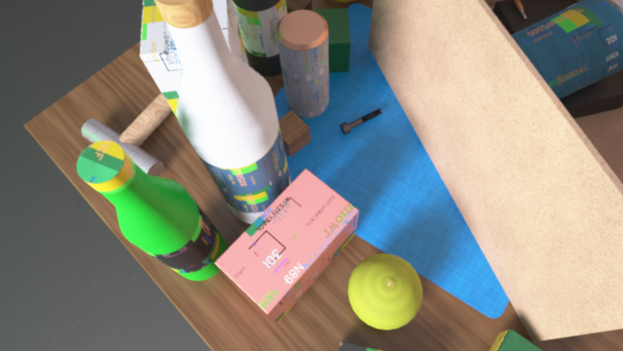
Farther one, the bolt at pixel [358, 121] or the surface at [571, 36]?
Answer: the bolt at pixel [358, 121]
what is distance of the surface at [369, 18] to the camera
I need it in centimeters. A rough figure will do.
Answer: 61 cm
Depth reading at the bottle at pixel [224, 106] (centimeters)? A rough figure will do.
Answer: 30 cm
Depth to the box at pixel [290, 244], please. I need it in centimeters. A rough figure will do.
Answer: 40 cm
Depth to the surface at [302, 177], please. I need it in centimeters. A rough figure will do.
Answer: 43 cm
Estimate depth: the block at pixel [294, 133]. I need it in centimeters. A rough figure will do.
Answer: 50 cm
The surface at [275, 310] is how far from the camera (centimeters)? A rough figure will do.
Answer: 39 cm
